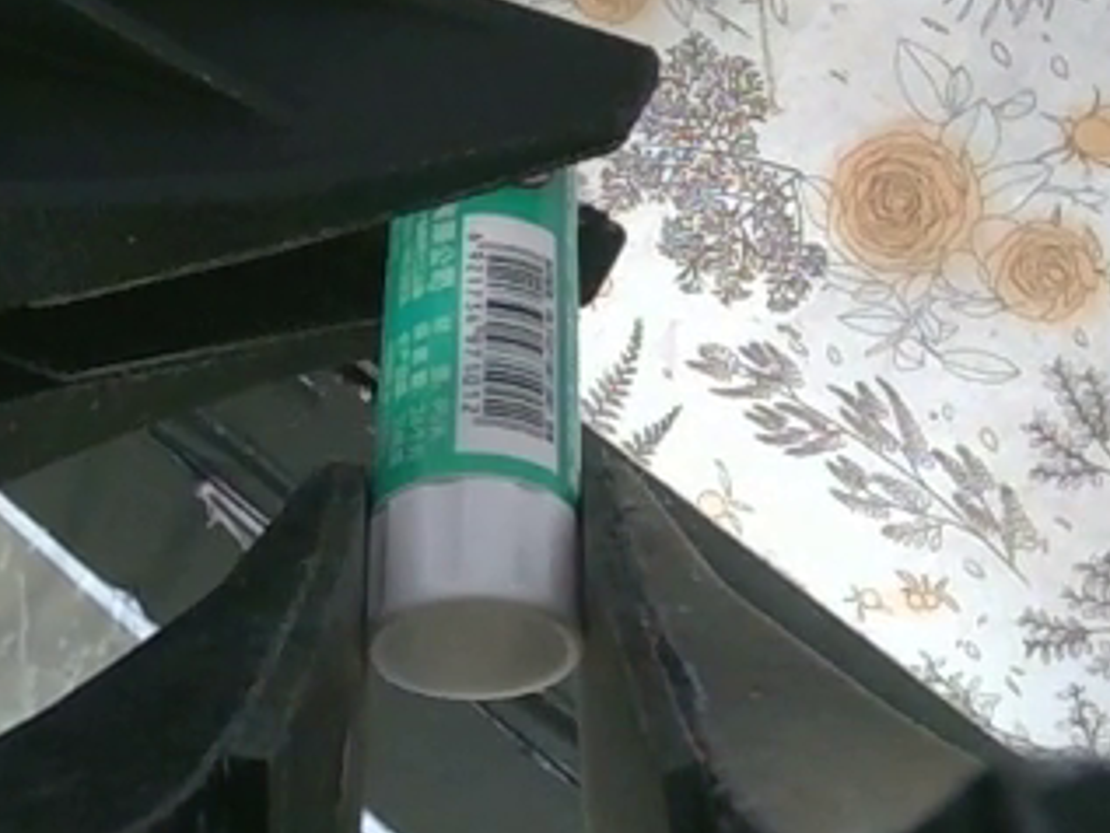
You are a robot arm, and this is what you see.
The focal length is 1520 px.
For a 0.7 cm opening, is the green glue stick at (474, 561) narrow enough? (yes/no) No.
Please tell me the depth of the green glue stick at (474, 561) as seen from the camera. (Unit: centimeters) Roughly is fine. Approx. 12 cm.
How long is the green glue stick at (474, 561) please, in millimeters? Approx. 49 mm.
